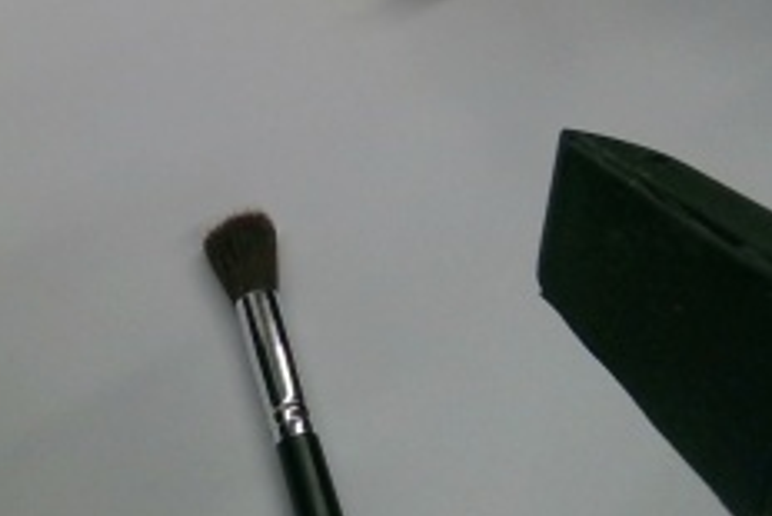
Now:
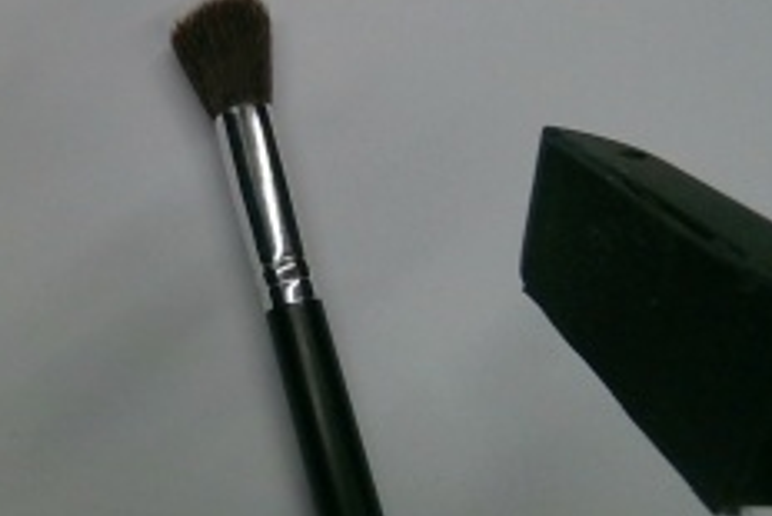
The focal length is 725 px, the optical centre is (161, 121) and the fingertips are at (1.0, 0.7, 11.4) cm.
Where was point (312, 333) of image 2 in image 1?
[313, 460]
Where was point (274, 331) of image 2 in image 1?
[283, 458]
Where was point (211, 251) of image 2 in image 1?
[231, 404]
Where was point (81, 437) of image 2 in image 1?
out of view
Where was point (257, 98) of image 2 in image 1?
[268, 286]
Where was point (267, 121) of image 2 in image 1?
[275, 303]
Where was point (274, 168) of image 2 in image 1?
[281, 335]
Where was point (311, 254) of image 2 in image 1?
[310, 402]
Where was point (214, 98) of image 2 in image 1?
[237, 286]
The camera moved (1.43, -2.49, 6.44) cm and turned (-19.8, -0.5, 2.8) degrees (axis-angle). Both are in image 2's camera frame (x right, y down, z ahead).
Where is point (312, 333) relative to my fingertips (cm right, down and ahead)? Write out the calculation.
Same point in image 1: (313, 460)
Lens distortion: small
With the camera's turn undone = (313, 460) rotated by (19.8, 0.5, -2.8) degrees = (315, 181)
Shift in y = 181 - 333 = -152 px
Pixels from centre = 181 - 121 = 60 px
Depth = (focal length * move down - pixels from centre * move ahead) / shift = (725 * (-2.49) - 60 * 6.44) / (-152) = (-1805.25 - 386.4) / (-152) = -2191.65 / (-152) = 14.4 cm
Right of the camera = (x - centre x) * depth / focal length = (312 - 161) * 14.4 / 725 = 3.0 cm
Down from the camera = (y - centre y) * depth / focal length = (333 - 121) * 14.4 / 725 = 4.2 cm
Offset = (right, down, depth) - fingertips = (3.0, 4.2, 14.4) - (1.0, 0.7, 11.4) = (2.0, 3.5, 3.0) cm
If I closed now, would that point be between the fingertips? no
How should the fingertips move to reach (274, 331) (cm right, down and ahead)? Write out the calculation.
Same point in image 1: (283, 458)
Lens distortion: small
With the camera's turn undone = (283, 458) rotated by (19.8, 0.5, -2.8) degrees = (288, 181)
Shift in y = 181 - 331 = -150 px
Pixels from centre = 181 - 121 = 60 px
Depth = (focal length * move down - pixels from centre * move ahead) / shift = (725 * (-2.49) - 60 * 6.44) / (-150) = (-1805.25 - 386.4) / (-150) = -2191.65 / (-150) = 14.6 cm
Right of the camera = (x - centre x) * depth / focal length = (274 - 161) * 14.6 / 725 = 2.3 cm
Down from the camera = (y - centre y) * depth / focal length = (331 - 121) * 14.6 / 725 = 4.2 cm
Offset = (right, down, depth) - fingertips = (2.3, 4.2, 14.6) - (1.0, 0.7, 11.4) = (1.3, 3.5, 3.2) cm
If I closed now, would that point be between the fingertips? no
